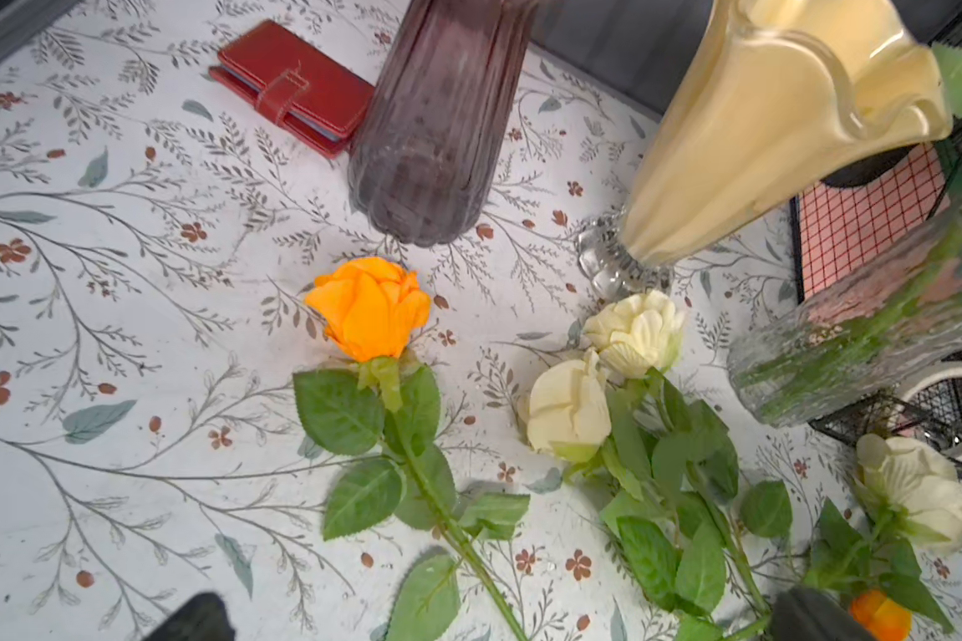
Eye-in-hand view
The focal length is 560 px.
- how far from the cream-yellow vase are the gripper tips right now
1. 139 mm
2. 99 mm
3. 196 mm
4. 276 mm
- 4. 276 mm
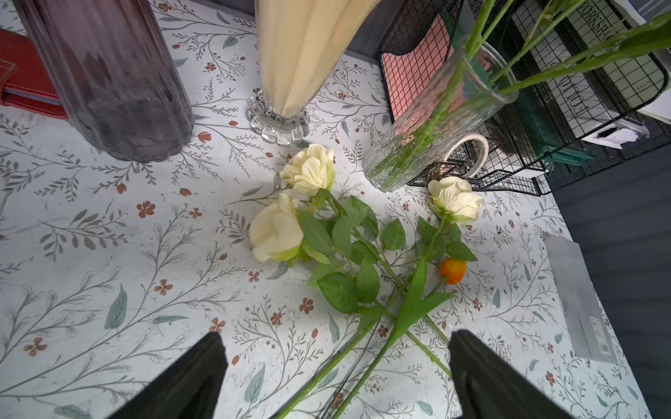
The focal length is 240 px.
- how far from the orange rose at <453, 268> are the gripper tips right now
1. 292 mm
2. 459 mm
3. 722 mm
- 1. 292 mm
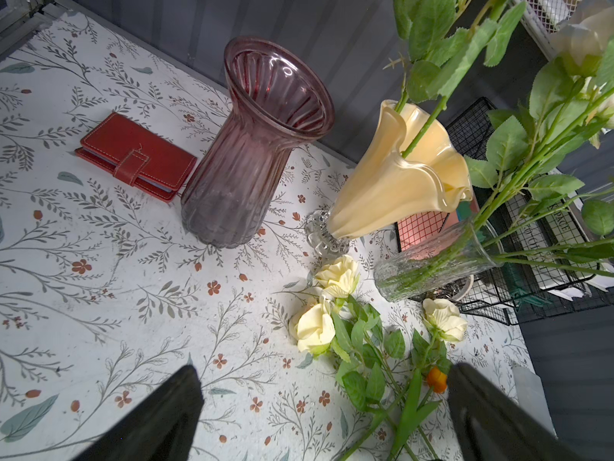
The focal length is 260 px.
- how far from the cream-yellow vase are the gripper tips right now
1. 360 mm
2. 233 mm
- 2. 233 mm
